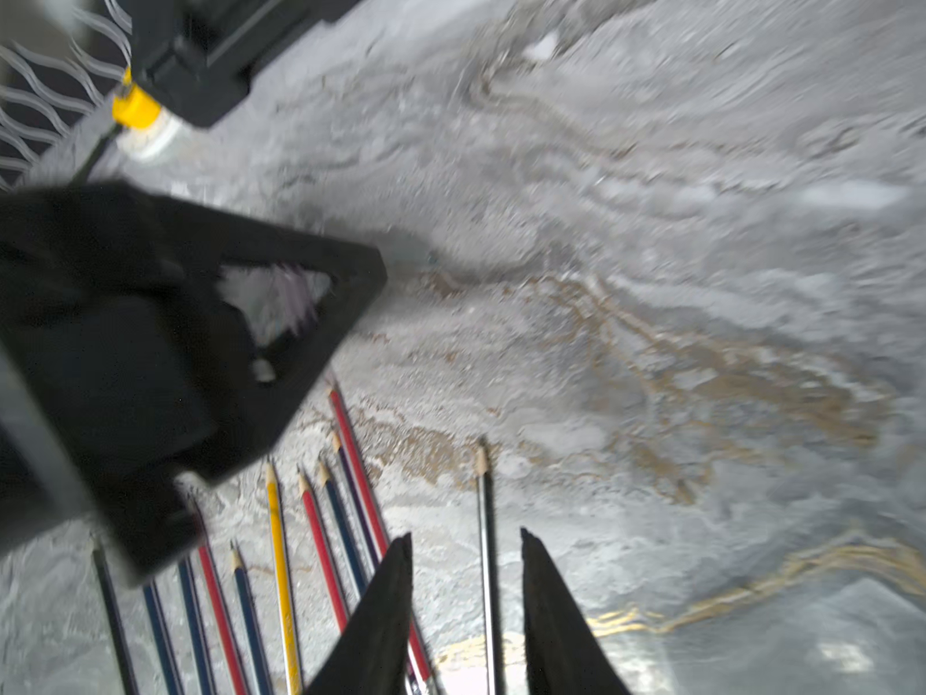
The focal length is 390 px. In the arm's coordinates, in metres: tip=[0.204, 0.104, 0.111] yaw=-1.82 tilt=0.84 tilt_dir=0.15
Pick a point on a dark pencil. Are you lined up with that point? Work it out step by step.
Dark pencil: pixel (124, 667)
Where the gripper would land if lowered straight down: (558, 515)
Gap right in the picture ≈ -0.317 m
Gap up in the picture ≈ -0.110 m
Picture right, in the arm's axes = (cos(yaw), sin(yaw)) = (cos(-1.82), sin(-1.82)) = (-0.247, -0.969)
Picture up, in the arm's axes = (-sin(yaw), cos(yaw)) = (0.969, -0.247)
Move = gap right × picture right + gap up × picture up = -0.317 × (-0.247, -0.969) + (-0.110) × (0.969, -0.247) = (-0.028, 0.334) m
New position = tip + move = (0.204, 0.104) + (-0.028, 0.334) = (0.176, 0.438) m
Length of the move = √((-0.028)² + 0.334²) = 0.335 m
Lined up (within 0.02 m)? 0.335 ≥ 0.02, so no
